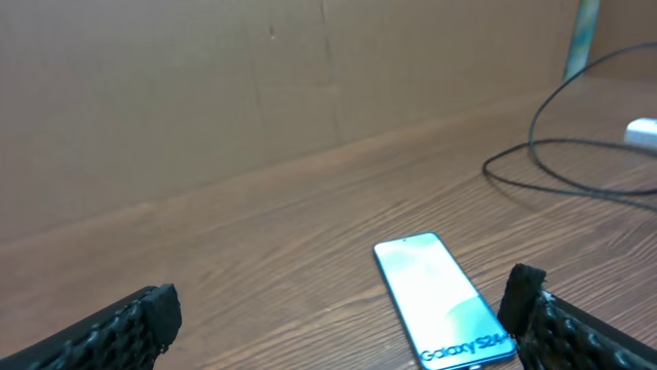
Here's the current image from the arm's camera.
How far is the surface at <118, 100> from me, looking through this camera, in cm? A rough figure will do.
Looks like 50 cm.
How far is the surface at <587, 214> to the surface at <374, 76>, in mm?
432 mm or so.
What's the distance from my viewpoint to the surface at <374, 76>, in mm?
The depth is 667 mm.
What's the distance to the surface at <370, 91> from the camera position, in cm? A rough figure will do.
It's roughly 68 cm from the lens.
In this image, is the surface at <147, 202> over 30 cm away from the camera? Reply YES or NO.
YES
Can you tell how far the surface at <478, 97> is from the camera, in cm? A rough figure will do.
Close to 80 cm.
